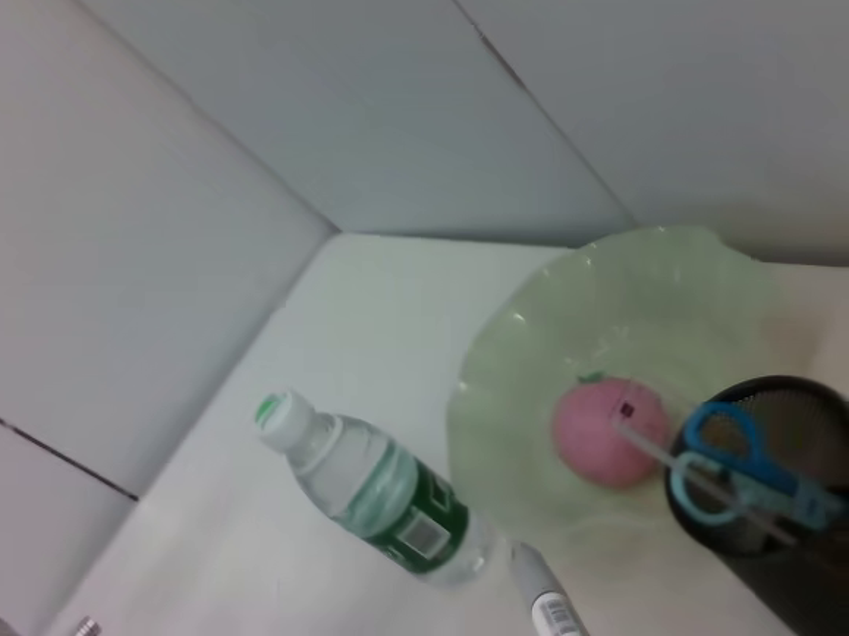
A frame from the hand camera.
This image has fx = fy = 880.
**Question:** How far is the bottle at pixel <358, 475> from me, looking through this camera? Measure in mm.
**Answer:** 504 mm.

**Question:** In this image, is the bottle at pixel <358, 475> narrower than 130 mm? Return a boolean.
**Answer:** True

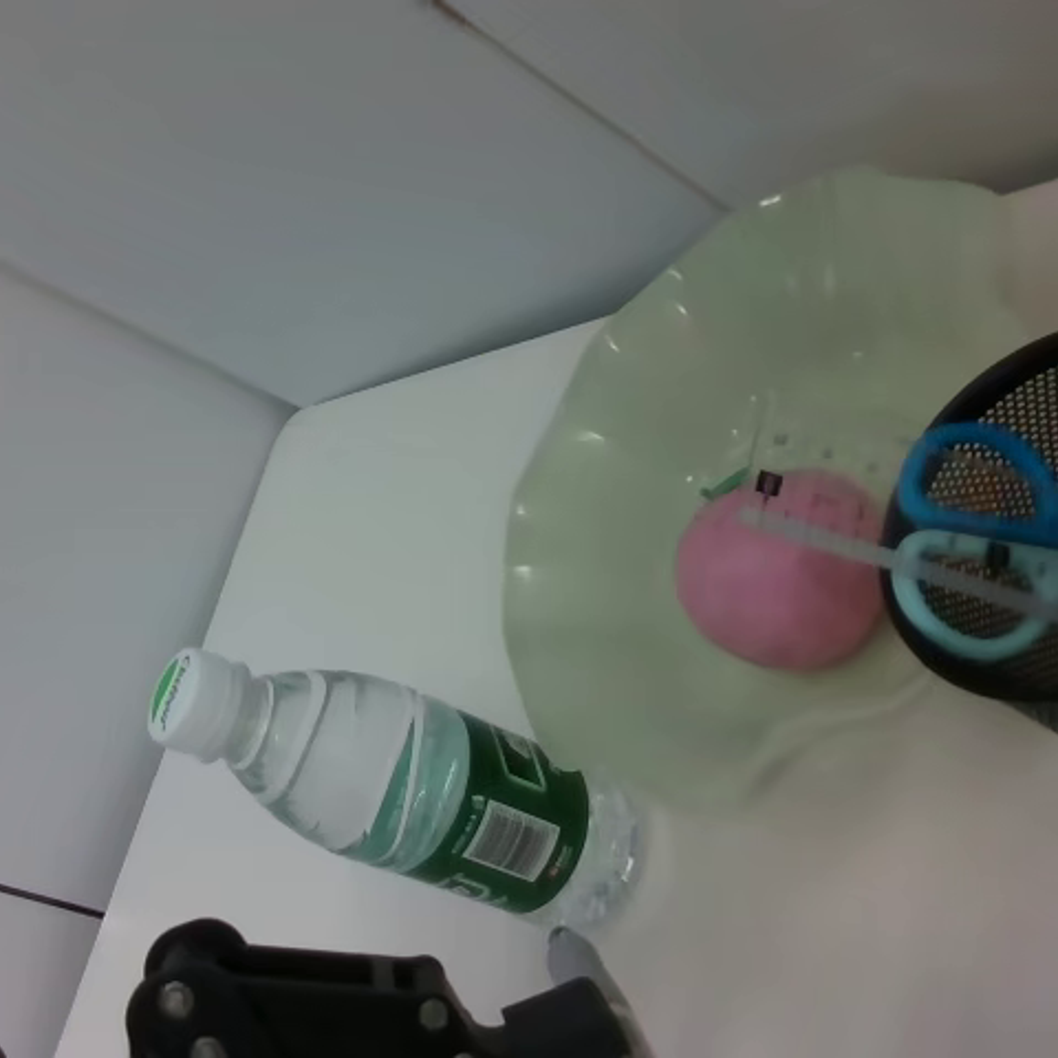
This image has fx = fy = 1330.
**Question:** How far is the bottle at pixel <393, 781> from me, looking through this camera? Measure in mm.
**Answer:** 423 mm.

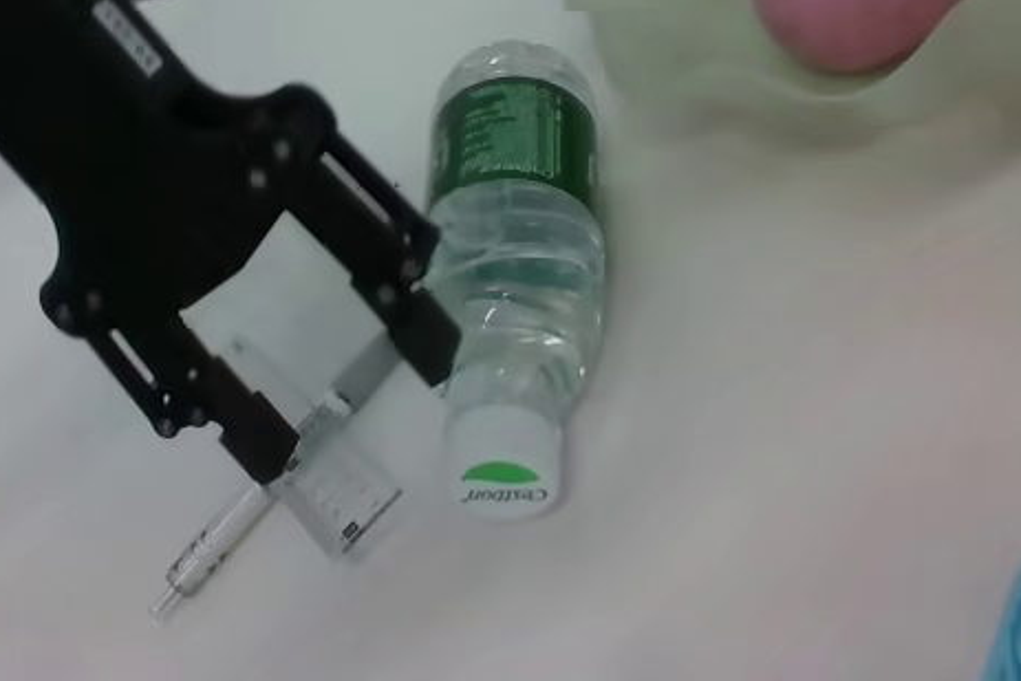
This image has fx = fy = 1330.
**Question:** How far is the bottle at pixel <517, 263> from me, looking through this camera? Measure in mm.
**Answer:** 398 mm.

